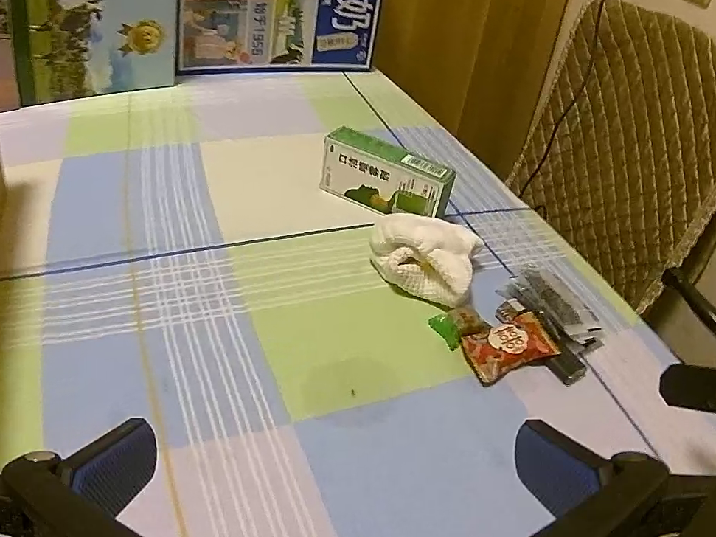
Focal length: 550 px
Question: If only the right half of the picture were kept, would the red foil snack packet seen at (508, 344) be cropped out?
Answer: no

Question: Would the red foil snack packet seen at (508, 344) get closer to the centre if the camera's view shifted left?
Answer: no

